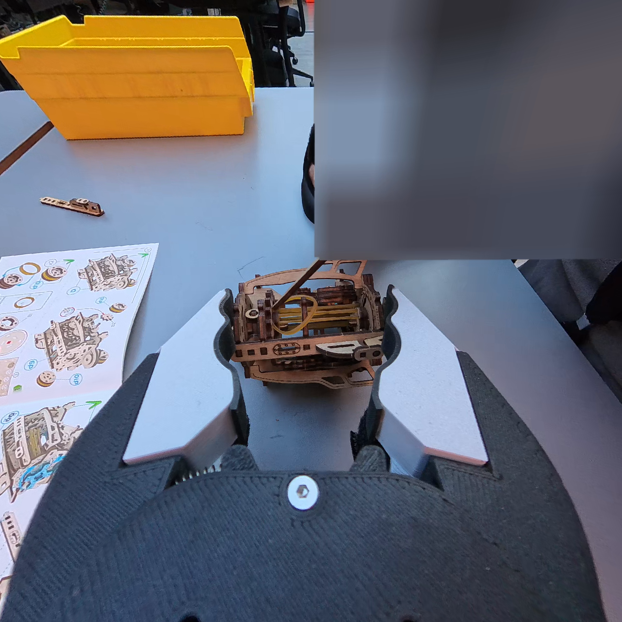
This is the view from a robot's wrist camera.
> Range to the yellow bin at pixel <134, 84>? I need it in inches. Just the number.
13.5
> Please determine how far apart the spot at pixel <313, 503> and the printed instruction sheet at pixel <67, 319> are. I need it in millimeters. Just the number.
249
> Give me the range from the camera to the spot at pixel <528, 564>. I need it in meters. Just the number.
0.044
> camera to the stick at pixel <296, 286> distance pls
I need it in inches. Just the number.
5.4
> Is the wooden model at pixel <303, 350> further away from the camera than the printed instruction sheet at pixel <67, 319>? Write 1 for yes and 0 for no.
0
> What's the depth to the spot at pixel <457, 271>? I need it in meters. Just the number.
0.250
